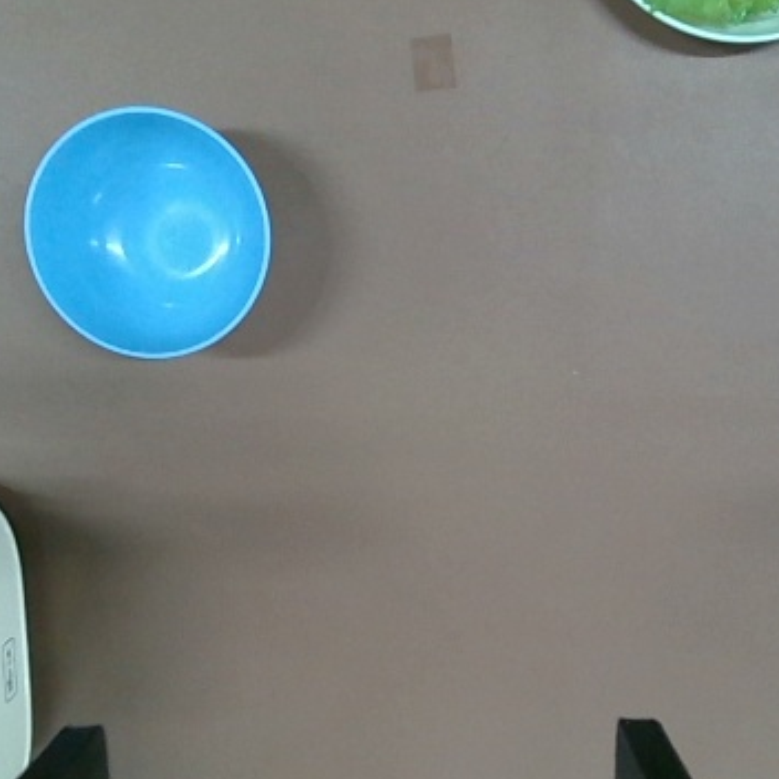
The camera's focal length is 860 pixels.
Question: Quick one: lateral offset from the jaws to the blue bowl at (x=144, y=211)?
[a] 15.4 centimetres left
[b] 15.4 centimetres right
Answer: [a]

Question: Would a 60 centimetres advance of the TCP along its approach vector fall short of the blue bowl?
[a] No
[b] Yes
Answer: [a]

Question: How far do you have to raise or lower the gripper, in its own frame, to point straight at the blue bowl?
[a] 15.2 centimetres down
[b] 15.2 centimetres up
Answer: [b]

